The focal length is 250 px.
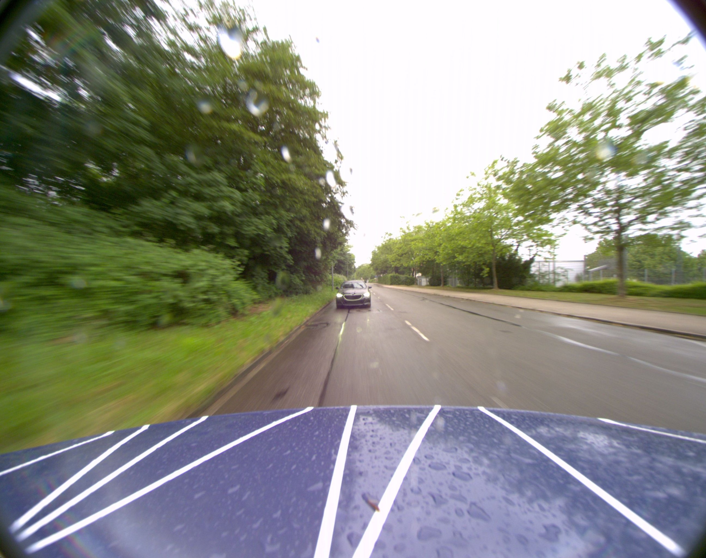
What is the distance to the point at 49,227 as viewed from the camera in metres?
5.40

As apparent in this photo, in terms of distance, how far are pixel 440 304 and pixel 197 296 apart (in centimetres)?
1317

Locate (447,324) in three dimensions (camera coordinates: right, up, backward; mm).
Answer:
(3287, -1520, -8729)

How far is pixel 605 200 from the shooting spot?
11105 millimetres

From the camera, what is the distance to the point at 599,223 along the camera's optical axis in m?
11.2

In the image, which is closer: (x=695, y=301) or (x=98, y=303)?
(x=98, y=303)

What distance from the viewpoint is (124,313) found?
4.85 m

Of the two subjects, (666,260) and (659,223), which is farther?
(666,260)

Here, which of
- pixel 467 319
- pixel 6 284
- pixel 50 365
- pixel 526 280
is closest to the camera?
pixel 50 365

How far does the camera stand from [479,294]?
2246 cm

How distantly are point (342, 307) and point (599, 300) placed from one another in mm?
14043

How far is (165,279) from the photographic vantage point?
5406 mm

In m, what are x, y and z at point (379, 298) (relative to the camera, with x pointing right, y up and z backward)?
(2.05, -1.37, -19.98)

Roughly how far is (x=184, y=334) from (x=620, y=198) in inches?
732

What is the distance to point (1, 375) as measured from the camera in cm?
304

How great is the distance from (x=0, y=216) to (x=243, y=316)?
5.37 meters

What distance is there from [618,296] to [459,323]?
398 inches

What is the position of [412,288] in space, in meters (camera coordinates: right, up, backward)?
(8.41, -1.05, -35.75)

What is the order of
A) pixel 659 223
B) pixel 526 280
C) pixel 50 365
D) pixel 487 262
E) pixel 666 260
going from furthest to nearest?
pixel 666 260 > pixel 487 262 > pixel 526 280 > pixel 659 223 > pixel 50 365

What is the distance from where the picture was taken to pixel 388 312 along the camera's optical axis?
39.4ft

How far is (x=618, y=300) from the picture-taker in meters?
12.4

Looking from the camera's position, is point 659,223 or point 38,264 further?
point 659,223

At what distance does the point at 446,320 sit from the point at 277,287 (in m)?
9.20
